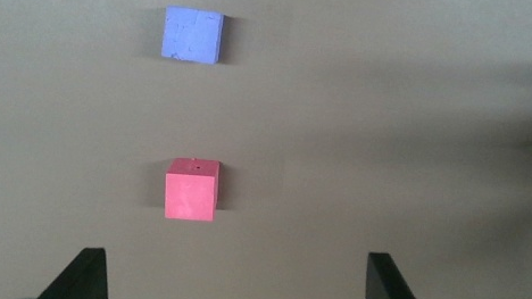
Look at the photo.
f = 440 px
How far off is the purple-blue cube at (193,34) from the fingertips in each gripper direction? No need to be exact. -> Left 7 cm, up 12 cm, forward 35 cm
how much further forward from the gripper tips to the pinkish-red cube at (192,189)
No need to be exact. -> 37 cm
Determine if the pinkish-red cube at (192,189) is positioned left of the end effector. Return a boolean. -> True
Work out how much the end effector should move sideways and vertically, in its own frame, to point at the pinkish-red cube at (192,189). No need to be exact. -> Left 8 cm, down 7 cm
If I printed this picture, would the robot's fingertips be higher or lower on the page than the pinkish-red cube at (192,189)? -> Lower
